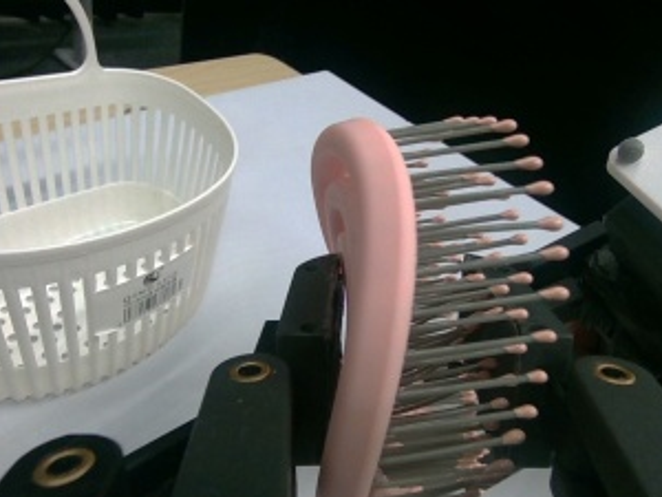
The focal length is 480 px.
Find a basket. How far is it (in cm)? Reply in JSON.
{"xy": [62, 171], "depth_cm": 25.9}
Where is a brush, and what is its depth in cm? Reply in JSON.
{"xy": [400, 226], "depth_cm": 6.6}
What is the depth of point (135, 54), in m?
1.849
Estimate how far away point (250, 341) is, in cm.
27.8
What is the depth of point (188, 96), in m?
0.256
